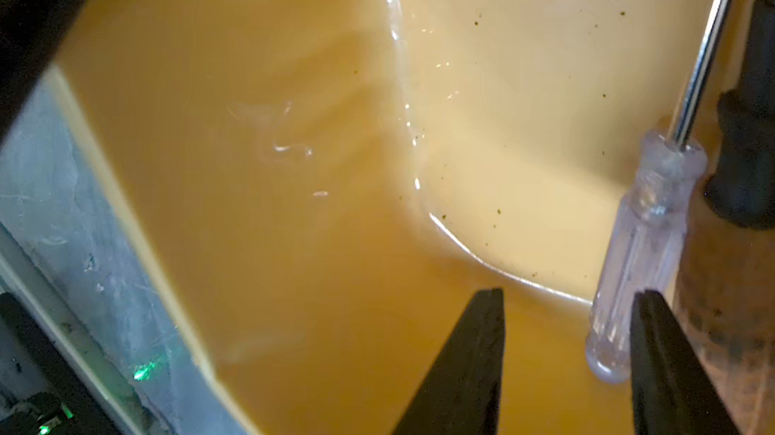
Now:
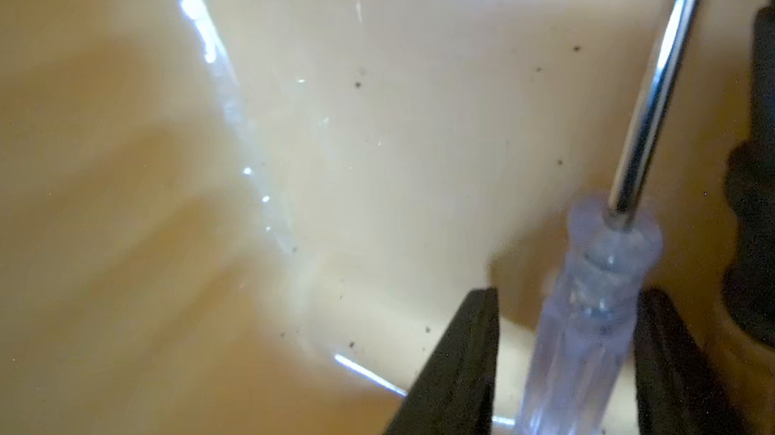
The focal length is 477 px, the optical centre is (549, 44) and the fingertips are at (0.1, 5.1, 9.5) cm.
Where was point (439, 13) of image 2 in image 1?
out of view
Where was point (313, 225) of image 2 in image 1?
[432, 120]
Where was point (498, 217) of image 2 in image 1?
[557, 130]
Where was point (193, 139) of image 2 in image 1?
[369, 46]
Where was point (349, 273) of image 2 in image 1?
[451, 160]
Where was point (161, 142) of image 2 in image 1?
[351, 45]
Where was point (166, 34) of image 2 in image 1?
out of view
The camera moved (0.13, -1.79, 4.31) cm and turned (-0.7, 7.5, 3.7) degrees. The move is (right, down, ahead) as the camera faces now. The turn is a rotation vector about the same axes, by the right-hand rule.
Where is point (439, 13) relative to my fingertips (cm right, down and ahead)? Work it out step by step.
In image 1: out of view, so can't triangulate
Depth ~ 8.2 cm
Right of the camera = (x - centre x) * depth / focal length = (439 - 549) * 8.2 / 477 = -1.9 cm
Down from the camera = (y - centre y) * depth / focal length = (13 - 44) * 8.2 / 477 = -0.5 cm
From the fingertips = (right, down, depth) - fingertips = (-1.9, -0.5, 8.2) - (0.1, 5.1, 9.5) = (-2.0, -5.6, -1.3) cm
Is that point where the fingertips would close? no
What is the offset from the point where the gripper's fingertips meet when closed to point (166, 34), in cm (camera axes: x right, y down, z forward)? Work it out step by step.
In image 1: out of view, so can't triangulate
Depth ~ 9.1 cm
Right of the camera = (x - centre x) * depth / focal length = (166 - 549) * 9.1 / 477 = -7.3 cm
Down from the camera = (y - centre y) * depth / focal length = (34 - 44) * 9.1 / 477 = -0.2 cm
From the fingertips = (right, down, depth) - fingertips = (-7.3, -0.2, 9.1) - (0.1, 5.1, 9.5) = (-7.4, -5.3, -0.4) cm
Is that point where the fingertips would close? no
